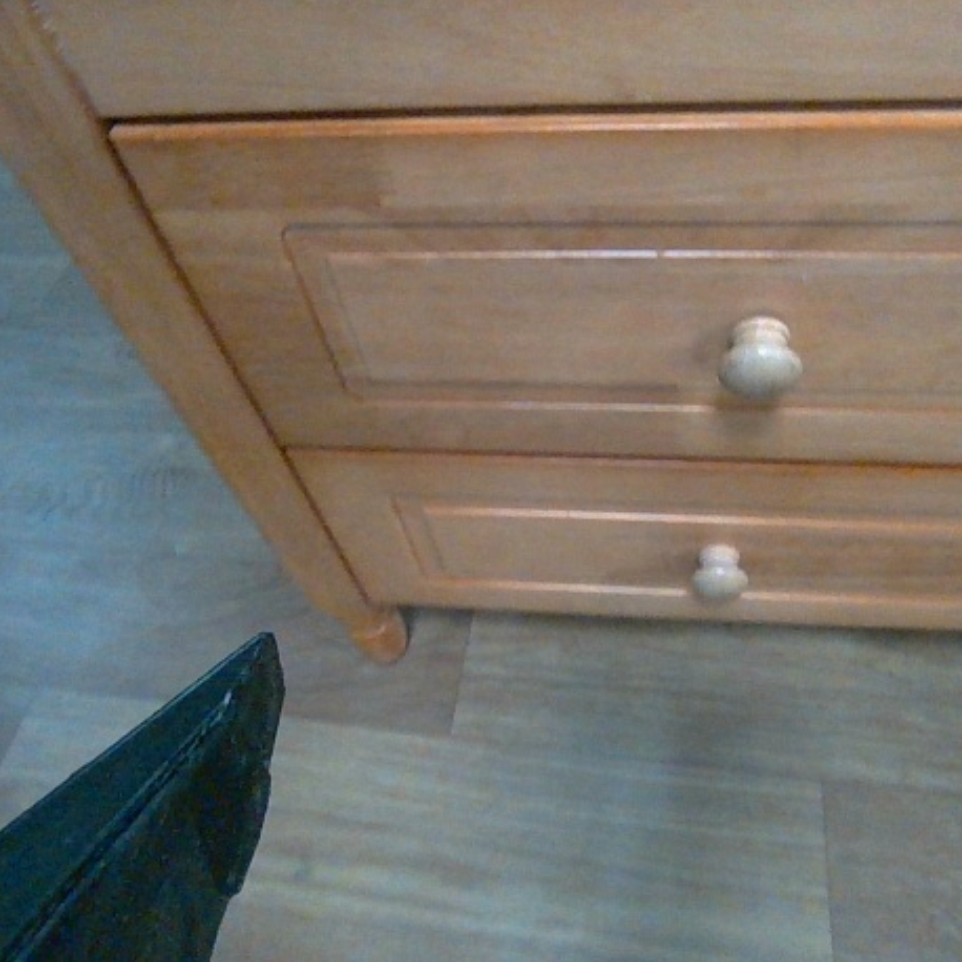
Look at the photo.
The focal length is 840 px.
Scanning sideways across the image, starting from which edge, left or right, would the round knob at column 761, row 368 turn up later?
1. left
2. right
1. left
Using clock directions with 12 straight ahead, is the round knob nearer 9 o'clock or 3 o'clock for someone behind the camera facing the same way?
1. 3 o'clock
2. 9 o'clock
1. 3 o'clock
